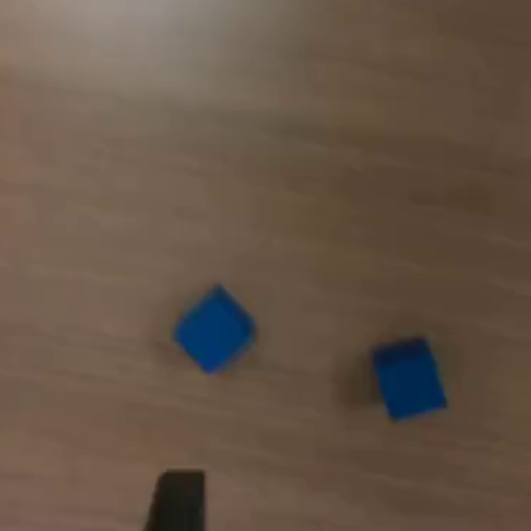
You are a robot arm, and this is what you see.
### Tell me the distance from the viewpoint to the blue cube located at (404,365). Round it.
39 centimetres

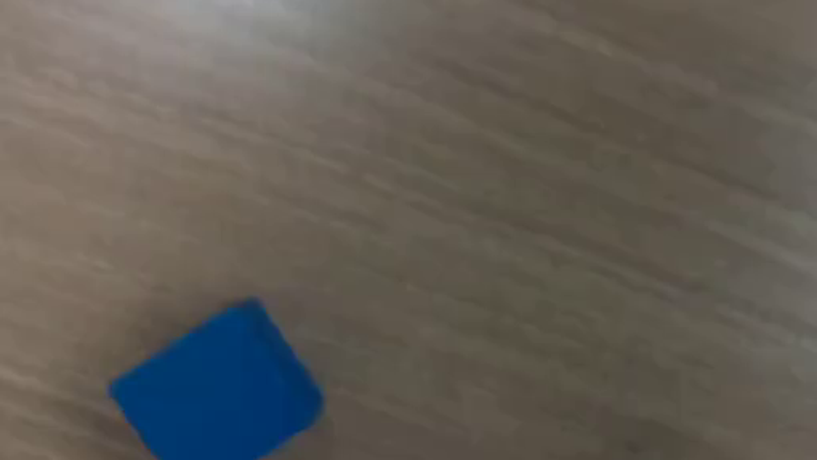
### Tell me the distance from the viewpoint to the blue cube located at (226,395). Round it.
17 centimetres

